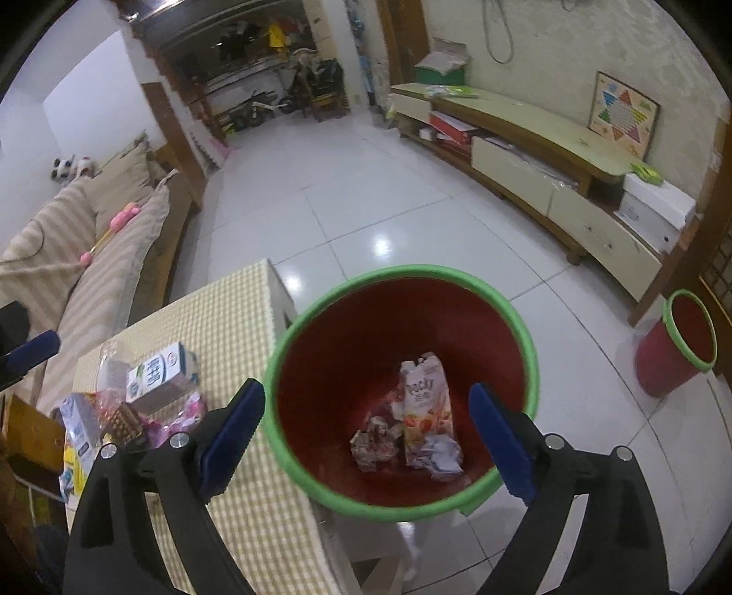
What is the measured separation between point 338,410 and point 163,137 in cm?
205.9

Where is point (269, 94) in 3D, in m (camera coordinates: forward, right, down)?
(3.131, -1.453, -3.219)

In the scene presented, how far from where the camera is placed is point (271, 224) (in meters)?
1.296

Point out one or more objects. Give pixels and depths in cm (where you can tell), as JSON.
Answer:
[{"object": "milk carton", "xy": [158, 375], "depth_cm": 25.8}, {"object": "Pocky packet", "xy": [426, 403], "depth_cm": 35.9}, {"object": "sofa", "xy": [78, 243]}, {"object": "checked table", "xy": [238, 311], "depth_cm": 34.3}, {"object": "low TV cabinet", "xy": [526, 151], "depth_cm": 83.4}]

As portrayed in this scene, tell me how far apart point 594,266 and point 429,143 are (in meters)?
1.121

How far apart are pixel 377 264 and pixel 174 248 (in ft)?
3.403

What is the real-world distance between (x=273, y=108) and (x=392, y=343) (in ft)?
14.125

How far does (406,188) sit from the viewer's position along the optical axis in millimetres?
1263

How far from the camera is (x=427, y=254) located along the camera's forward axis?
964 mm

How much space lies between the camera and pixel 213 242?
4.364 feet

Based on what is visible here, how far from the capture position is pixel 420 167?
54.54 inches

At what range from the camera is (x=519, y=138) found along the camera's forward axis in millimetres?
788

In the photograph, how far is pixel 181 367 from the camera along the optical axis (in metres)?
0.264

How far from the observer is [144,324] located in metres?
0.377

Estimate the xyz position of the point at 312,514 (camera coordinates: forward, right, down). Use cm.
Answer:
(18.7, -4.6, 17.3)

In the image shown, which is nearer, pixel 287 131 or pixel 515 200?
pixel 515 200

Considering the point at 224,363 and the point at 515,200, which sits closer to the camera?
the point at 224,363

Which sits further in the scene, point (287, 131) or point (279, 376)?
point (287, 131)
